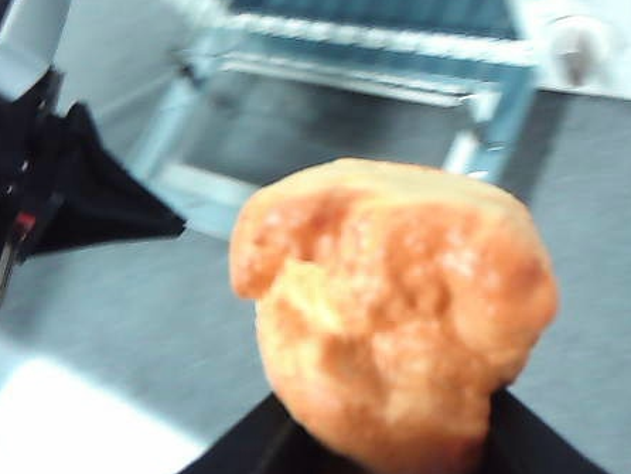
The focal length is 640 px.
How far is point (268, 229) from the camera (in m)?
0.090
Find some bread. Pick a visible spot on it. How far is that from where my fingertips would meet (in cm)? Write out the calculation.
Where the fingertips would meet: pixel (391, 381), depth: about 12.3 cm
Bread: pixel (392, 316), depth: about 8.5 cm
Forward = object depth - fingertip depth = 8.5 - 12.3 = -3.8 cm
Right of the fingertips: about 0.0 cm
Down from the fingertips: about -1.8 cm
Distance = sqrt(forward^2 + right^2 + down^2) = sqrt((-3.8)^2 + 0.0^2 + (-1.8)^2) = 4.2 cm
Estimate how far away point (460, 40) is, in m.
0.425
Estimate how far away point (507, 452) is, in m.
0.086
